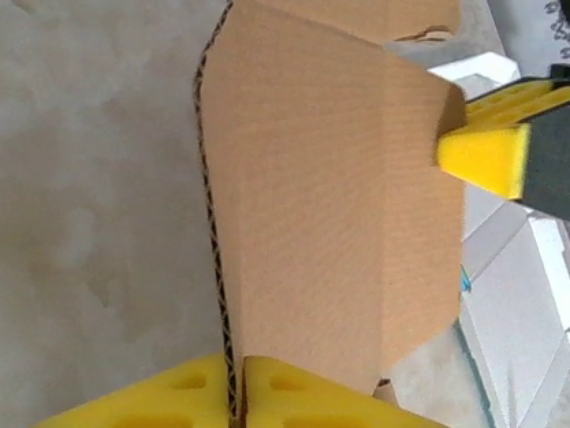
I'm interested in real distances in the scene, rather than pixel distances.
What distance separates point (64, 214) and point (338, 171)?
0.110 meters

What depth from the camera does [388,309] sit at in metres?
0.233

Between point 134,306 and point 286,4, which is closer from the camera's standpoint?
point 286,4

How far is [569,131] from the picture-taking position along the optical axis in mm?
232

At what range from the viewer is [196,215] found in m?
0.259

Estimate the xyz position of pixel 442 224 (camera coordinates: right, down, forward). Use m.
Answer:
(0.074, 0.005, 0.265)

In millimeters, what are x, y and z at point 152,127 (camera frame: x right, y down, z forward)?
(-63, -41, 250)

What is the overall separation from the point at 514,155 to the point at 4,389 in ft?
0.715

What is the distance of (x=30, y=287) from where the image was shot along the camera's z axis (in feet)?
0.638

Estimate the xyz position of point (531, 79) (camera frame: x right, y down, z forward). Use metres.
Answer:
(0.122, -0.067, 0.276)

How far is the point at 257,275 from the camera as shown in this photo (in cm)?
13.7

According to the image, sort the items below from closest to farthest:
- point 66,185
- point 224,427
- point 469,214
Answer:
point 224,427
point 66,185
point 469,214

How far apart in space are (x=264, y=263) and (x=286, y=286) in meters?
0.016

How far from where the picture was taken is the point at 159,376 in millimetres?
82

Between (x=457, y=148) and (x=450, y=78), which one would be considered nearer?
(x=457, y=148)

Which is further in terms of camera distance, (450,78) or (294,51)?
(450,78)

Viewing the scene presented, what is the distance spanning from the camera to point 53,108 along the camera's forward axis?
8.42 inches

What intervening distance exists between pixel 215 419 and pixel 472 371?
404 mm

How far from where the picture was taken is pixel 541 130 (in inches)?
9.09

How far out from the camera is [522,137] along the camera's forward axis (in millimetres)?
231

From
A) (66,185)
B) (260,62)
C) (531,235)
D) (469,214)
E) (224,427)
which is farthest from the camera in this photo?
(531,235)

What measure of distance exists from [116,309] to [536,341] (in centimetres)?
44.2

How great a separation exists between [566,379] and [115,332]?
1.667 feet
